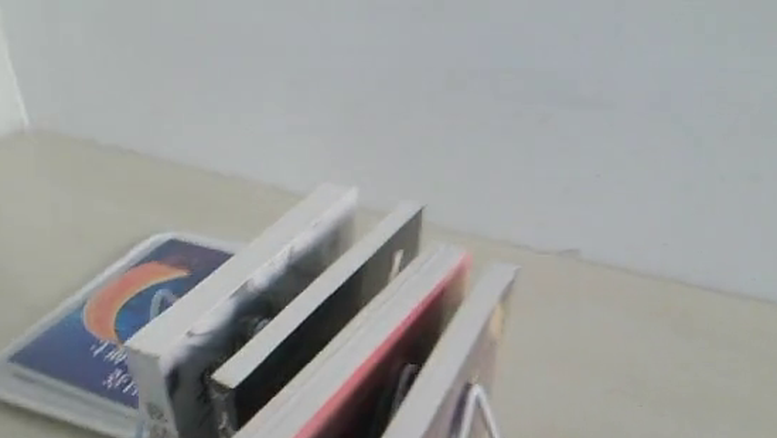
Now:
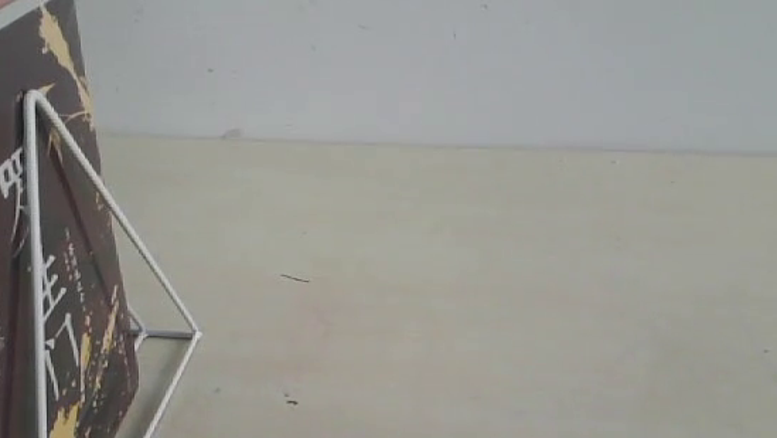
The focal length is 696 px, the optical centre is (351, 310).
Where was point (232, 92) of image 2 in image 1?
[580, 220]
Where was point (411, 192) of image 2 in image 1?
[771, 376]
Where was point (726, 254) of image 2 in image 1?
out of view
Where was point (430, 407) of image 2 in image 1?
out of view
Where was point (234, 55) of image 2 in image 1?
[592, 187]
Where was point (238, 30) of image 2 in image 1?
[603, 166]
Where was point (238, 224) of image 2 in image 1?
[569, 378]
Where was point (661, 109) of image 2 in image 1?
out of view
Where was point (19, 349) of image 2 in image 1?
out of view
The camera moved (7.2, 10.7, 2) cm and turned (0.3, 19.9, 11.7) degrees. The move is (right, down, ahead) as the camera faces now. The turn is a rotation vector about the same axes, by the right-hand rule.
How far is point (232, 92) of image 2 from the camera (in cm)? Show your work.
Same point in image 1: (580, 220)
Lens distortion: small
Corrected for the turn = (580, 220) rotated by (-0.3, -19.9, -11.7) degrees = (311, 209)
Disparity in y = 209 - 92 = 117 px
Pixels from centre = 209 - 310 = -101 px
Depth = (focal length · move down - pixels from centre · move ahead) / disparity = (696 · 10.7 - (-101) · 2) / 117 = (7447.2 - (-202)) / 117 = 7649.2 / 117 = 65.4 cm
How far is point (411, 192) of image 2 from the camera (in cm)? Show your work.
Same point in image 1: (771, 376)
Lens distortion: small
Corrected for the turn = (771, 376) rotated by (-0.3, -19.9, -11.7) degrees = (494, 318)
Disparity in y = 318 - 192 = 126 px
Pixels from centre = 318 - 310 = 8 px
Depth = (focal length · move down - pixels from centre · move ahead) / disparity = (696 · 10.7 - 8 · 2) / 126 = (7447.2 - 16) / 126 = 7431.2 / 126 = 59.0 cm
